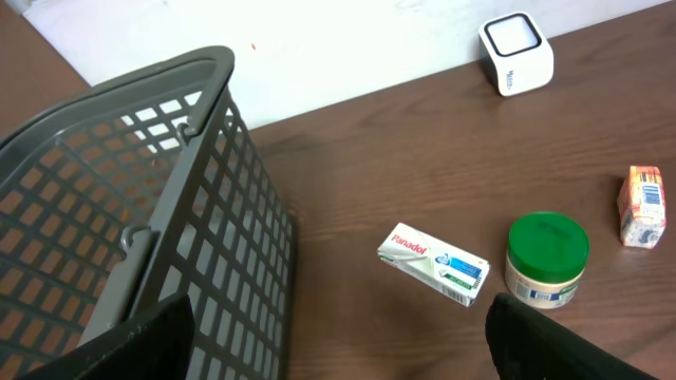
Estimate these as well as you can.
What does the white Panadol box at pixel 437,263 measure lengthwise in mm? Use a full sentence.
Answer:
From one end to the other, the white Panadol box at pixel 437,263 is roughly 121 millimetres.
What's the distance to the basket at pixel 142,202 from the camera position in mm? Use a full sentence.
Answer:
The basket at pixel 142,202 is at a depth of 488 millimetres.
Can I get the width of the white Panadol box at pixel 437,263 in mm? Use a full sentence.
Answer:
The width across the white Panadol box at pixel 437,263 works out to 51 millimetres.
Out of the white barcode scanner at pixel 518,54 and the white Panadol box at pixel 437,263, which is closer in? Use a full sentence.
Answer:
The white barcode scanner at pixel 518,54 and the white Panadol box at pixel 437,263 differ in depth, and the closer of them is the white Panadol box.
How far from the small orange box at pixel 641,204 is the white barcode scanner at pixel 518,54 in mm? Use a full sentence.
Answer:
The actual distance between the white barcode scanner at pixel 518,54 and the small orange box at pixel 641,204 is close to 306 millimetres.
